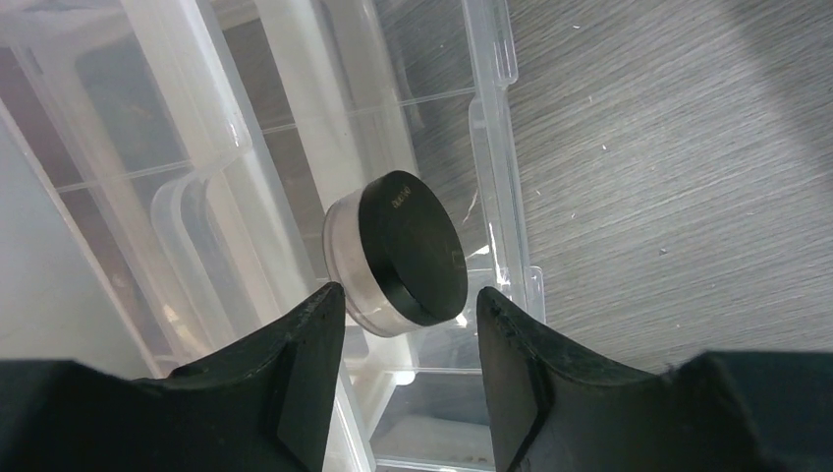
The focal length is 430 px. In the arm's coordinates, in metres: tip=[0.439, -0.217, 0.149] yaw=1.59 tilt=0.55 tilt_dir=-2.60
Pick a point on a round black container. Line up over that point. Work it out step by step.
Round black container: pixel (394, 258)
Where the gripper would land: (412, 284)
Gap right in the image ≈ -0.007 m
Gap up in the image ≈ 0.009 m
Image right, in the arm's axes = (cos(yaw), sin(yaw)) = (cos(1.59), sin(1.59)) = (-0.019, 1.000)
Image up, in the arm's axes = (-sin(yaw), cos(yaw)) = (-1.000, -0.019)
Move = gap right × image right + gap up × image up = -0.007 × (-0.019, 1.000) + 0.009 × (-1.000, -0.019) = (-0.009, -0.007) m
Target = tip + move = (0.439, -0.217) + (-0.009, -0.007) = (0.430, -0.224) m
Length of the move = √((-0.009)² + (-0.007)²) = 0.011 m
Already lined up (within 0.02 m)? 0.011 < 0.02, so yes
